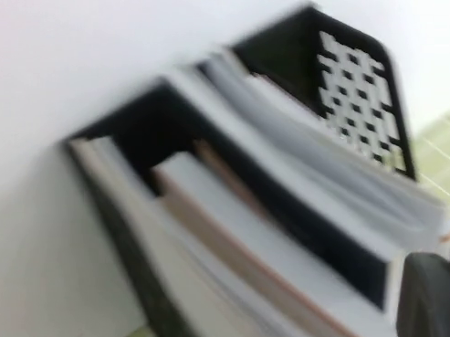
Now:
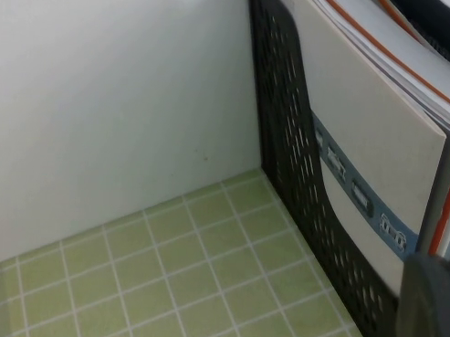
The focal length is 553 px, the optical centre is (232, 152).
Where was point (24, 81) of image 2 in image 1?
out of view
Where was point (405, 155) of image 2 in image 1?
out of view
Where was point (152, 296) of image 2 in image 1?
out of view
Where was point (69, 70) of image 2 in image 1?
out of view
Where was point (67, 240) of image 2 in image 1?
out of view
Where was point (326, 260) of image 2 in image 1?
out of view
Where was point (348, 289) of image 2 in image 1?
out of view
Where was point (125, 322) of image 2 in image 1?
out of view
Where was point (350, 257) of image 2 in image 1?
out of view
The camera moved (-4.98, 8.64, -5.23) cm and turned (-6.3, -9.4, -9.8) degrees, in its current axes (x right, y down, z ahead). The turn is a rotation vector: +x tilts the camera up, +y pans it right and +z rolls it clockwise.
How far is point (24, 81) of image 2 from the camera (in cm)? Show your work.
Same point in image 1: out of view, so can't triangulate
Depth by eye ≈ 48.8 cm
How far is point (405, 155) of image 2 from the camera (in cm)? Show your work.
Same point in image 1: out of view, so can't triangulate
Depth by eye ≈ 33.6 cm
